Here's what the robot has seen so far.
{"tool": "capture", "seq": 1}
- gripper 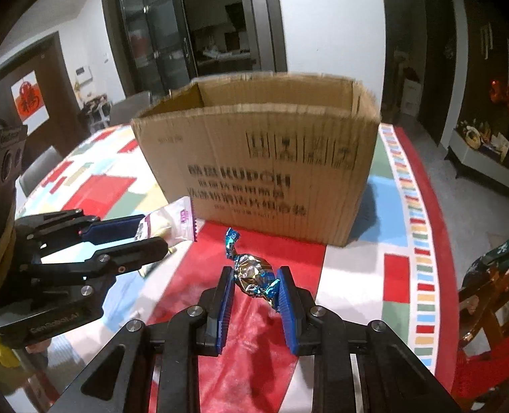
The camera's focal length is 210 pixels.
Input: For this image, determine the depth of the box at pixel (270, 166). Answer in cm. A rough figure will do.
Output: 16 centimetres.
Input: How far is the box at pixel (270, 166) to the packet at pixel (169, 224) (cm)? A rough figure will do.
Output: 9 centimetres.
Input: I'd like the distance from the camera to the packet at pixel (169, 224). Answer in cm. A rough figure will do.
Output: 14 centimetres.
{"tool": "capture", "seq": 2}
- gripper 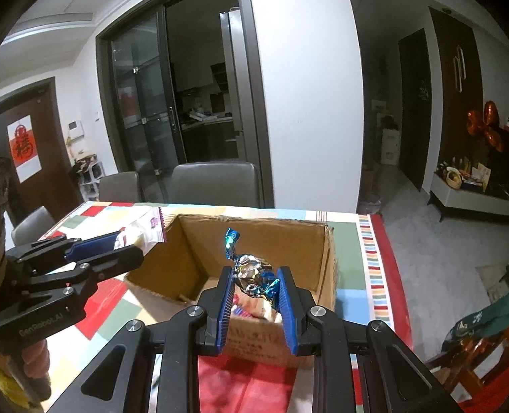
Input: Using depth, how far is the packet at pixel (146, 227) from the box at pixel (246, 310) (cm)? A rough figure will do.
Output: 21 centimetres.
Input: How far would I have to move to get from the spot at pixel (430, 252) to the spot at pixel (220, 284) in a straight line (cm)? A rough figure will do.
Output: 180 centimetres.
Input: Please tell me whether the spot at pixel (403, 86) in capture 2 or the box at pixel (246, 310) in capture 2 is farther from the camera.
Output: The spot at pixel (403, 86) in capture 2.
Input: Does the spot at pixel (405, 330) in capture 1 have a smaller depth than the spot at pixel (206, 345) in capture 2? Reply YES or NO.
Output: NO.
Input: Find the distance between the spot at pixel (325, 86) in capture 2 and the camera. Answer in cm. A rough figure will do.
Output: 99 centimetres.
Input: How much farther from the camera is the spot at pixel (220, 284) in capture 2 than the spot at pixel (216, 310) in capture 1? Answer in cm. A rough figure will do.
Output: 2 centimetres.
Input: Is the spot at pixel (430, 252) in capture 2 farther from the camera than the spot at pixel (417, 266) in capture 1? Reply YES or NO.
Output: YES.
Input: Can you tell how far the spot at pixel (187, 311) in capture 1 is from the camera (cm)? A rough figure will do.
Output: 7 centimetres.
